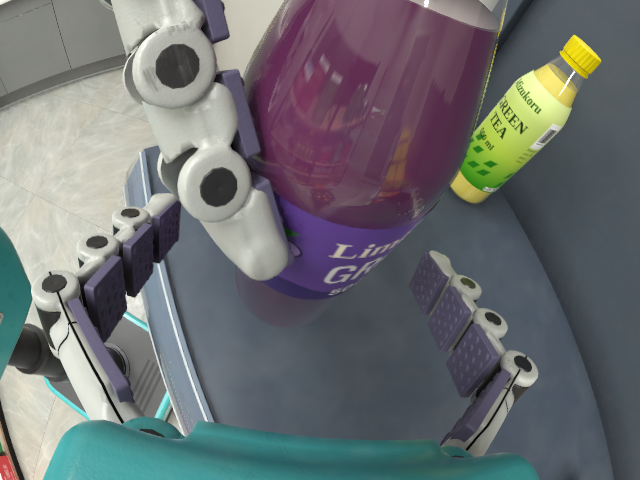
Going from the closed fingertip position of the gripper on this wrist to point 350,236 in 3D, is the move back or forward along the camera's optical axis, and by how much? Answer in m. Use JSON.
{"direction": "back", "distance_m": 0.074}

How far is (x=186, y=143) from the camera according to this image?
0.187 ft

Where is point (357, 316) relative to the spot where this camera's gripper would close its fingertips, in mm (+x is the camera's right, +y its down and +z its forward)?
(39, 61, 113)

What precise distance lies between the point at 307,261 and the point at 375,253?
19 mm

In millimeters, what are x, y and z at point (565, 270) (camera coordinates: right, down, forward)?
(312, 39, 329)

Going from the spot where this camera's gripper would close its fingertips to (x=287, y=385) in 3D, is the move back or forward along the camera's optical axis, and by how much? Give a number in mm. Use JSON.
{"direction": "forward", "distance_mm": 77}

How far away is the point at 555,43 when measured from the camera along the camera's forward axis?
0.251 meters

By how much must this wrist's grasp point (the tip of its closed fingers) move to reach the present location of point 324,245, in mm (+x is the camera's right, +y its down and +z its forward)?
(9, -1, -69)

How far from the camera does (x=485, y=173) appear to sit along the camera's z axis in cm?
30.2

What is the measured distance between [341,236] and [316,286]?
0.124 ft

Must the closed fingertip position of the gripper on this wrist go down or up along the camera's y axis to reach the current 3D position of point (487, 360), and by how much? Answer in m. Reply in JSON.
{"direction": "down", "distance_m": 0.038}

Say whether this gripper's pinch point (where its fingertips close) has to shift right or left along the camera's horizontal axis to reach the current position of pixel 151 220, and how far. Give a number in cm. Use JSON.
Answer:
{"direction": "left", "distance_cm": 5.8}

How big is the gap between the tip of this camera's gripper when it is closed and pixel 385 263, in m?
0.158

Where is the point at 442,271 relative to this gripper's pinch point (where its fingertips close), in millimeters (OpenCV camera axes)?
(62, 12, -13)

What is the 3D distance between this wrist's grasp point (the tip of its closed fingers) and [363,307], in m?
0.137

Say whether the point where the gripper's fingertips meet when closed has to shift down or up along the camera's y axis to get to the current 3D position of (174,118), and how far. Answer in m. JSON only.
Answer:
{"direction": "up", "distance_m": 0.025}

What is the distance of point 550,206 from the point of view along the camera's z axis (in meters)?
0.332

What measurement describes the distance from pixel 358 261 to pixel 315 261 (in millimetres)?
12

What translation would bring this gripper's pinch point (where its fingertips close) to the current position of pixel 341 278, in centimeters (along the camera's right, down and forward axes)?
(1.5, 1.0, -4.6)

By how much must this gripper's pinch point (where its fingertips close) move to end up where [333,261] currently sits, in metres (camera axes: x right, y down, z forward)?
(0.012, 0.004, -0.061)
